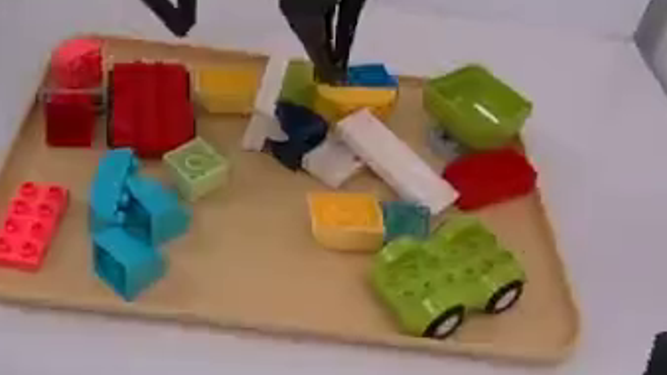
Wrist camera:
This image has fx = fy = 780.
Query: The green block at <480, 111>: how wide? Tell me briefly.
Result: Roughly 7.5 centimetres.
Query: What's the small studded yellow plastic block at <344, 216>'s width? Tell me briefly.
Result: Something like 4.6 centimetres.
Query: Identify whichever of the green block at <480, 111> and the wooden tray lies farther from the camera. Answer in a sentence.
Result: I'd go with the green block.
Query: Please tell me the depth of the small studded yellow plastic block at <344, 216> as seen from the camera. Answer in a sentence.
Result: I'd estimate 50.8 centimetres.
